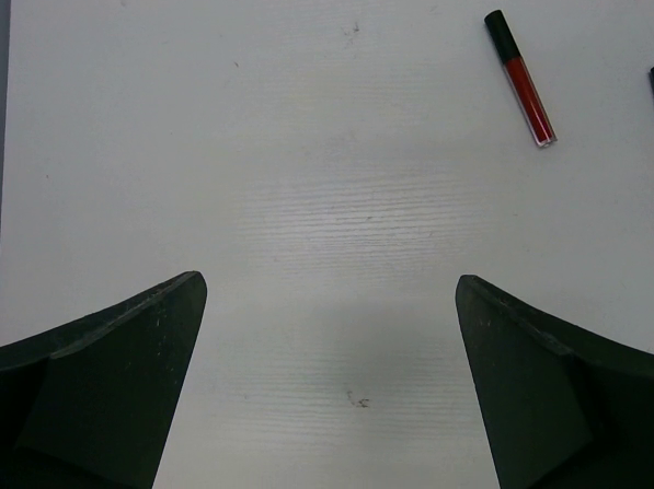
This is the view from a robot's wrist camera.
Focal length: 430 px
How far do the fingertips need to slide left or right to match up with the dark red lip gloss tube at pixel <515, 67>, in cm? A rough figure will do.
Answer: The sideways correction needed to align the end effector with the dark red lip gloss tube at pixel <515, 67> is 12 cm to the right.
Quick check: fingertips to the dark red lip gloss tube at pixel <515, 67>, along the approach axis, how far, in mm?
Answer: Ignoring sideways offset, the dark red lip gloss tube at pixel <515, 67> is ahead of the fingertips along the gripper's pointing direction by 198 mm.
